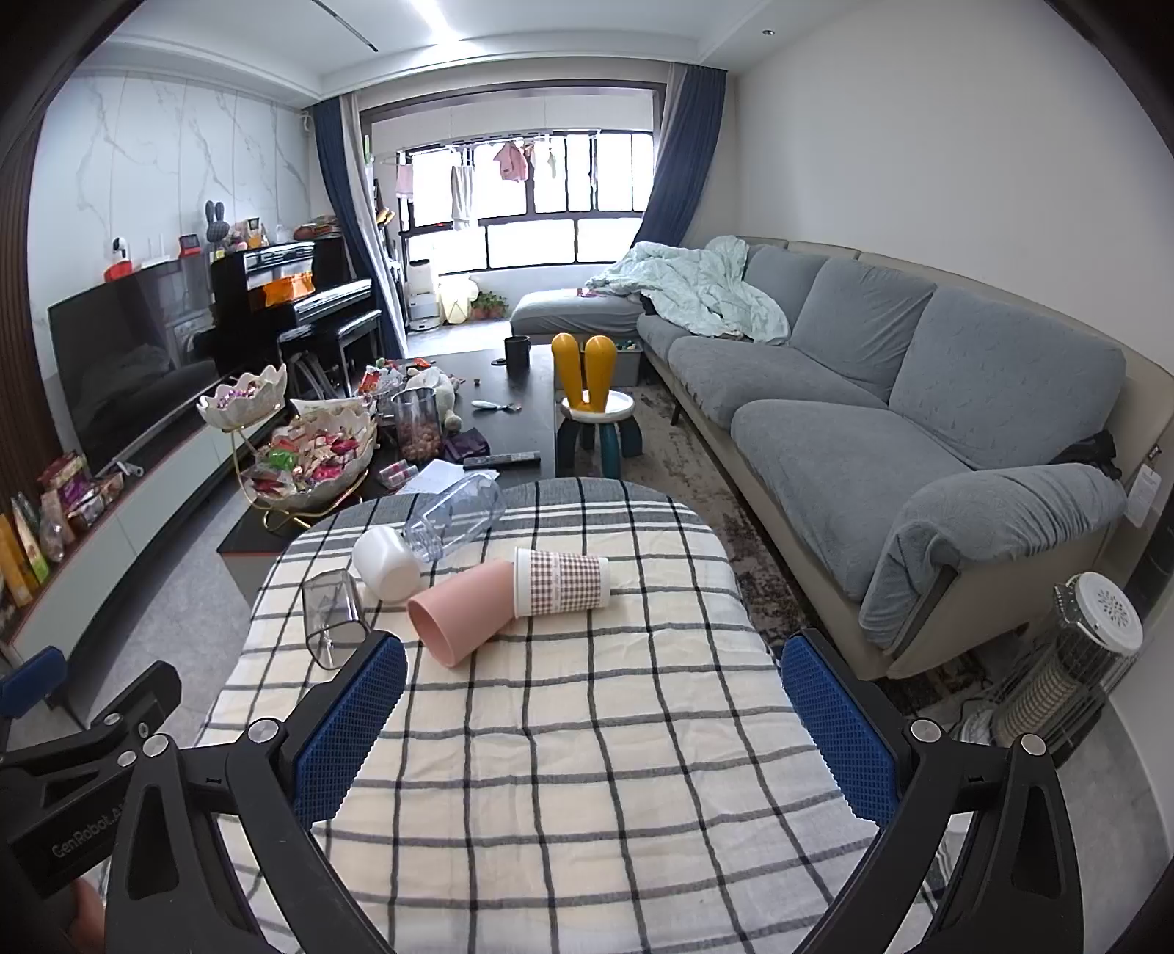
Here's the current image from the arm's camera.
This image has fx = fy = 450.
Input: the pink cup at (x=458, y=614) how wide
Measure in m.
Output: 0.065 m.
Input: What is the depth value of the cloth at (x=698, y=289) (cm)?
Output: 216.3 cm.
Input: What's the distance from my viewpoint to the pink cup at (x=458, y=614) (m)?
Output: 0.371 m.
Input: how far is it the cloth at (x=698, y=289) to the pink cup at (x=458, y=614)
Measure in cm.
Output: 227.6 cm.
